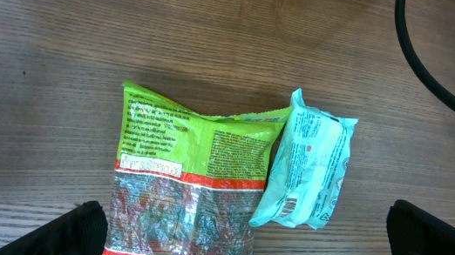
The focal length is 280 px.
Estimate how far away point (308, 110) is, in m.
0.25
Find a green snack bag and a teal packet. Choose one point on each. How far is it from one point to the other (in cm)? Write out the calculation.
Green snack bag: pixel (192, 158), depth ≈ 22.9 cm
Teal packet: pixel (308, 171), depth ≈ 25.0 cm
Gap across the image ≈ 10.0 cm
Depth gap = 25.0 - 22.9 = 2.1 cm
Total distance = √(gap across the image² + depth gap²) = √(10.0² + 2.1²) = 10.2 cm
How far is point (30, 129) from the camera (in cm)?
22.3
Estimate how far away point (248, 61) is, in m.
0.27
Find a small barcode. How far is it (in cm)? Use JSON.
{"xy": [291, 202], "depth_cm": 24.6}
